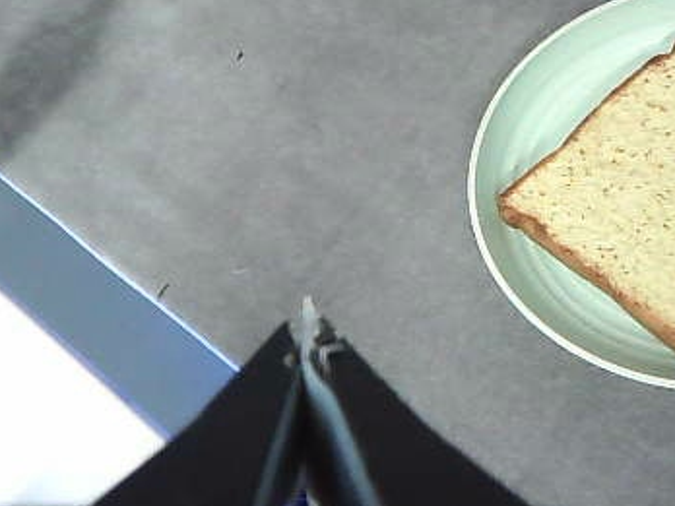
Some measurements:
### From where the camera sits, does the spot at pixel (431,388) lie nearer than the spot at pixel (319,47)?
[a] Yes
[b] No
a

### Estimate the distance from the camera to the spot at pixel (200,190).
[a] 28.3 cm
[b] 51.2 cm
b

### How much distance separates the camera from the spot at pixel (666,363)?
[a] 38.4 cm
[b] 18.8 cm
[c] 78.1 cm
a

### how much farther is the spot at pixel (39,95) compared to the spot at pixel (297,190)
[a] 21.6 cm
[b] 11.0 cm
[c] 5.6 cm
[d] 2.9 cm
b

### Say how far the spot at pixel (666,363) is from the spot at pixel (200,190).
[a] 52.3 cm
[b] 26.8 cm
b

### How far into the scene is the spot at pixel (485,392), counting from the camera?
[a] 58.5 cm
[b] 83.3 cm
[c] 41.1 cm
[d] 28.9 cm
c

